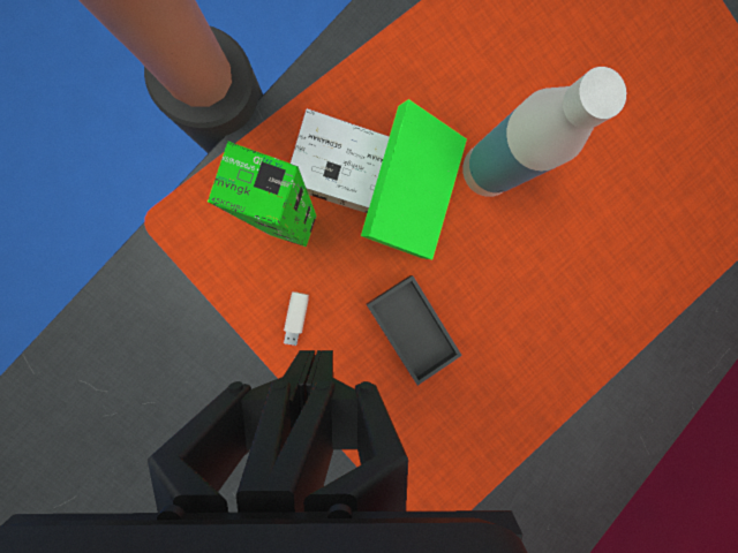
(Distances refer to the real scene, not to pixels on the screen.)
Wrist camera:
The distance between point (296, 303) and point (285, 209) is 0.140 m.
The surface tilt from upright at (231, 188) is 90 deg.
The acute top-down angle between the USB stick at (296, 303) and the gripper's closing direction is 79 deg.
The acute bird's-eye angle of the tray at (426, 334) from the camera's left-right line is 58 deg.
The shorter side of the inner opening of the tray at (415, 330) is 0.046 m.
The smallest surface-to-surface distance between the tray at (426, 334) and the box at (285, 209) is 0.080 m.
